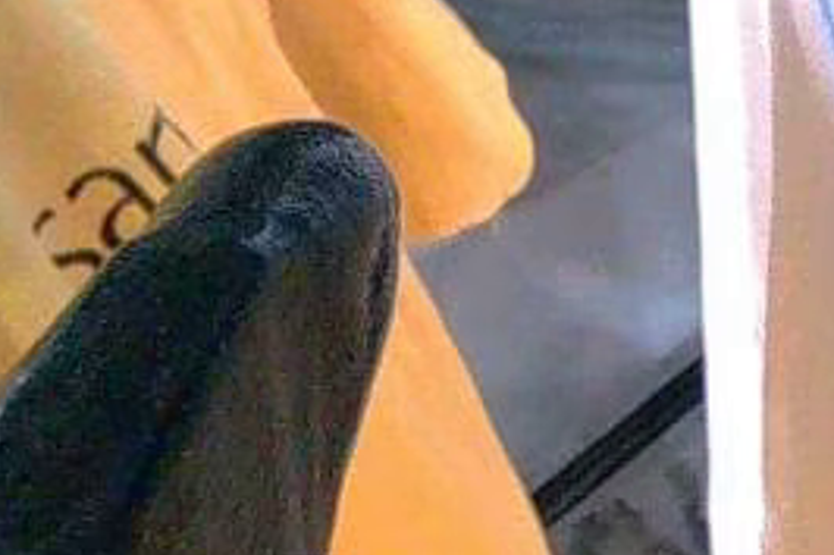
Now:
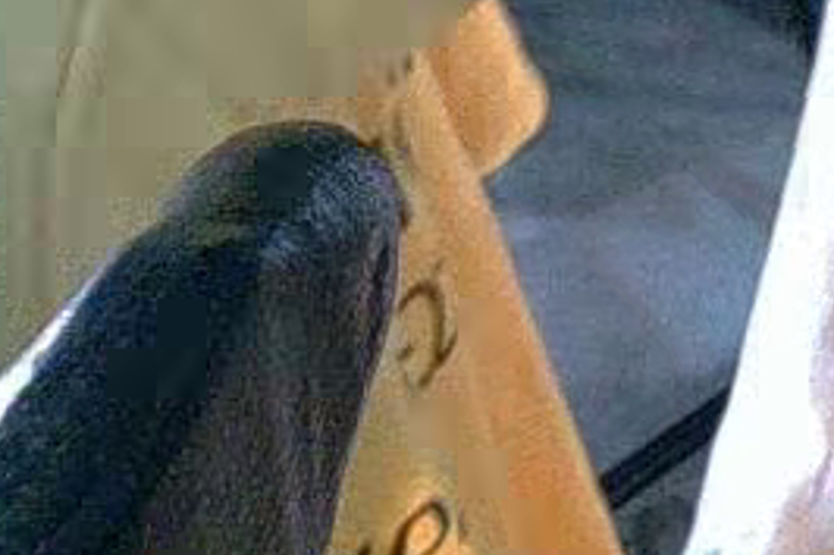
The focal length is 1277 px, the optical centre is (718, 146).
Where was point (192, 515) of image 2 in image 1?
on the gripper
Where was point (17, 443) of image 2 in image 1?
on the gripper
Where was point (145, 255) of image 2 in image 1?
on the gripper
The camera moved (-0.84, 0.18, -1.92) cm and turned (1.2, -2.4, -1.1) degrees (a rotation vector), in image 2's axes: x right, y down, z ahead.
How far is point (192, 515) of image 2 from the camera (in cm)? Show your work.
Same point in image 1: it moves with the camera, so can't triangulate
Estimated depth ≈ 6.4 cm
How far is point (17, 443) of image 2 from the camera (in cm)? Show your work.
Same point in image 1: it moves with the camera, so can't triangulate
Estimated depth ≈ 6.1 cm
